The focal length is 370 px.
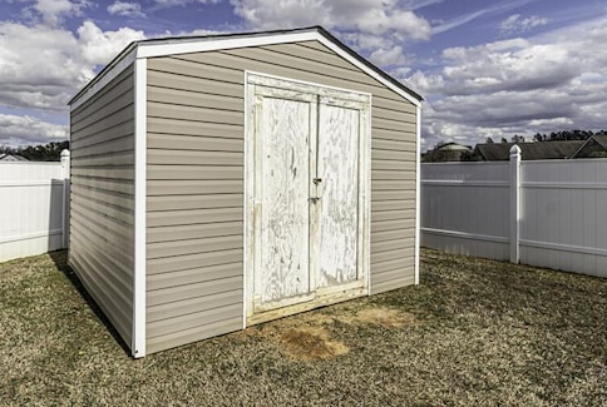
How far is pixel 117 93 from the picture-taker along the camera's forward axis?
3.55 meters

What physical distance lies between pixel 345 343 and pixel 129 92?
9.80 feet

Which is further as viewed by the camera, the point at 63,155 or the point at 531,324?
the point at 63,155

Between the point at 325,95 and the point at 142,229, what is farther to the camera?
the point at 325,95

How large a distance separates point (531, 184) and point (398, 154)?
9.47 feet

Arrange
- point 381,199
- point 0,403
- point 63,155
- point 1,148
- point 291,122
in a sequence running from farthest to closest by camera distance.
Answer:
1. point 1,148
2. point 63,155
3. point 381,199
4. point 291,122
5. point 0,403

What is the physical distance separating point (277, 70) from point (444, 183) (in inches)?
204

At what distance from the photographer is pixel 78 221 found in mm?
5613

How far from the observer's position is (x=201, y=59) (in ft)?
10.9

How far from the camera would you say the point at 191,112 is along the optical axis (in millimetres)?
3293

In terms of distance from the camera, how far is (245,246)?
3.74m

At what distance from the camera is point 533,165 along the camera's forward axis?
6535mm

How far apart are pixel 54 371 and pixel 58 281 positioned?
3067mm

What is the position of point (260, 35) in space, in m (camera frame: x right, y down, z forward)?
(-0.44, -1.71, 3.70)

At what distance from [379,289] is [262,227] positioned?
211 centimetres

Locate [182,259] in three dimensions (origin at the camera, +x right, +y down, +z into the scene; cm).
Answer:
(-109, 50, 333)

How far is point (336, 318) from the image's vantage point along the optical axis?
4.18 m

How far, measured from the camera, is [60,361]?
10.0 ft

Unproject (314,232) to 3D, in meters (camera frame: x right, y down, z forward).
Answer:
(0.11, 0.33, 4.34)

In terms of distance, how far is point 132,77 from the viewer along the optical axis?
10.1 ft

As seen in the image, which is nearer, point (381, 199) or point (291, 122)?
point (291, 122)

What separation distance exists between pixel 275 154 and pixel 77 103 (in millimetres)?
3522

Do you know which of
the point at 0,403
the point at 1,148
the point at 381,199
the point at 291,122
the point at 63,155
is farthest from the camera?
the point at 1,148
